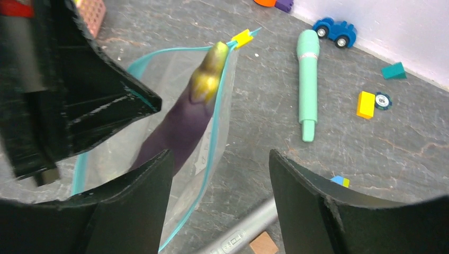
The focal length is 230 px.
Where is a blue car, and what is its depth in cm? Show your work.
Position in the image: (337, 31)
Edges: (316, 21), (355, 40)
Span in the image = √((355 − 316)² + (40 − 21)²) = 43 px
True span ≈ 9.1 cm
Distance from the camera = focal length × true span / span in the image = 230 × 9.1 / 43 = 48.7 cm
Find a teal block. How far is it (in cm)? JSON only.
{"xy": [393, 71], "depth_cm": 46.5}
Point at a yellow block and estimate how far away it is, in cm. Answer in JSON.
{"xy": [367, 98], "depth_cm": 44.1}
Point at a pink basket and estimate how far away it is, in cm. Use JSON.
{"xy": [92, 19], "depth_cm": 46.8}
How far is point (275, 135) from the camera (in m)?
0.419
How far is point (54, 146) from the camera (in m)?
0.117
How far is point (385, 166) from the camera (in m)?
0.404
